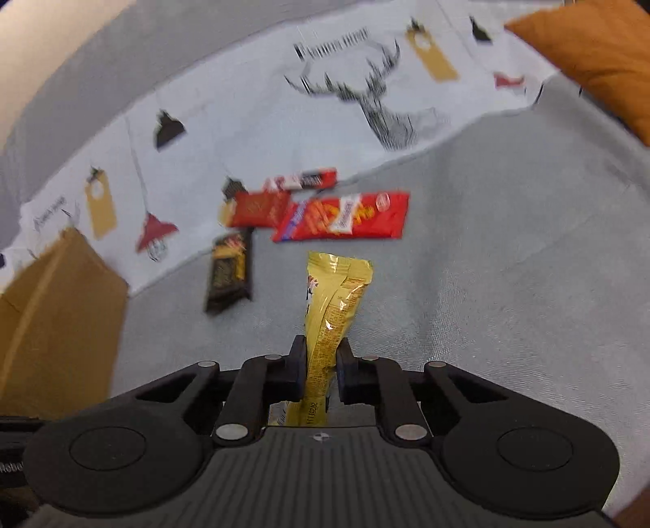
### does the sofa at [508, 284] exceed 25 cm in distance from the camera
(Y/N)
N.

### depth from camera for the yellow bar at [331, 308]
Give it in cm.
I'd estimate 12.7 cm.

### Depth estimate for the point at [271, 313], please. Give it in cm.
Roughly 25.1 cm from the viewpoint.

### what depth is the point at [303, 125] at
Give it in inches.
I'd estimate 14.6 in.

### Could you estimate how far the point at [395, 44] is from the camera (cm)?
Close to 36.4 cm.

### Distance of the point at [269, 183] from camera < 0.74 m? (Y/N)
Y.

